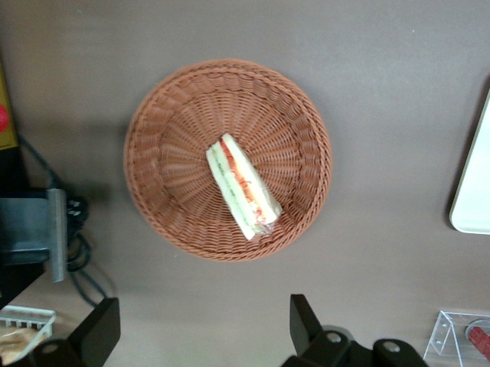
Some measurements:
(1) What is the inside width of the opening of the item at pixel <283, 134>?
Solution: around 0.273 meters
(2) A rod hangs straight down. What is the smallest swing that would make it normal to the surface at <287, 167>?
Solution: around 6°
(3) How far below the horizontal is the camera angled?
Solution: around 72°
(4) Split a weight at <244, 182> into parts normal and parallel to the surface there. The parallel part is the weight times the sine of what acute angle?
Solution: around 40°
